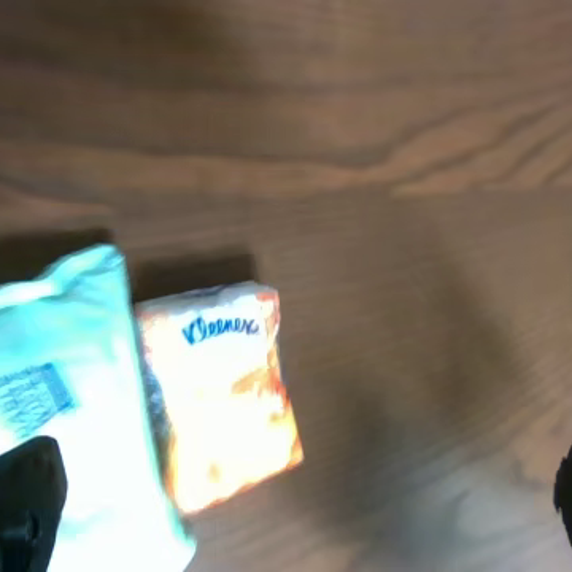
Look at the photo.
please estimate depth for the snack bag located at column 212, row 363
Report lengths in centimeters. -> I'd estimate 17.6 centimeters.
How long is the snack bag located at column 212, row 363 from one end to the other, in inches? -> Maybe 2.9 inches.
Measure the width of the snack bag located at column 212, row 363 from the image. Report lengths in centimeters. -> I'd say 4.5 centimeters.
